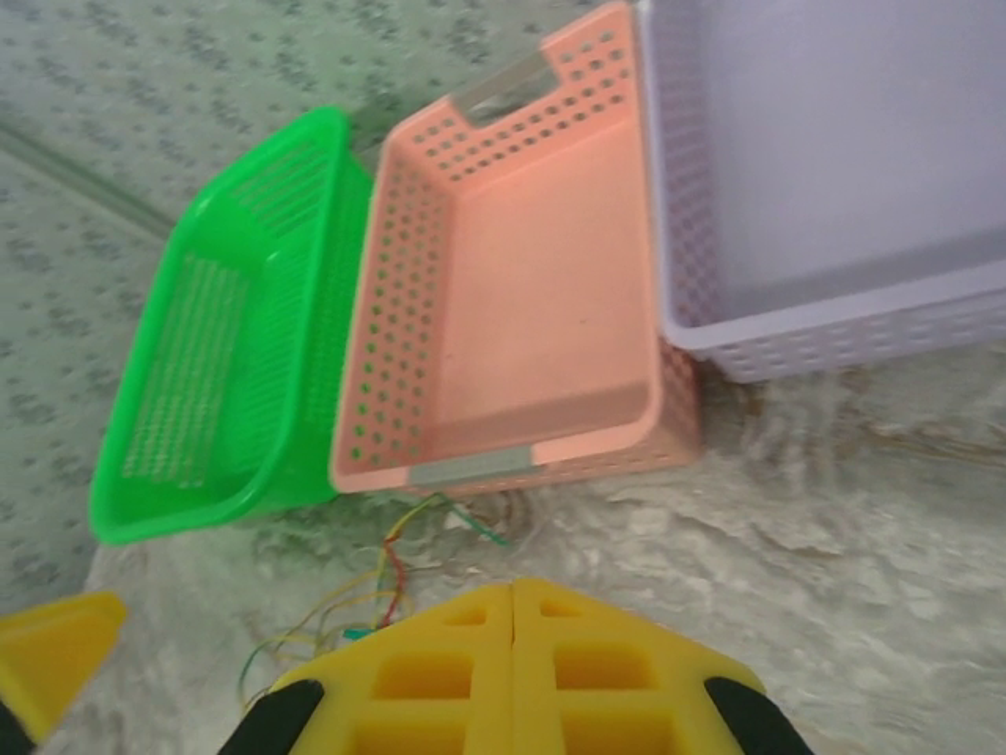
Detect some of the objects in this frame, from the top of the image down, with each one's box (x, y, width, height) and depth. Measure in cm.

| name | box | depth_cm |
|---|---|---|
| lavender plastic basket | [640, 0, 366, 382] | 34.2 |
| pink plastic basket | [330, 2, 371, 490] | 44.1 |
| green plastic basket | [91, 109, 282, 434] | 61.6 |

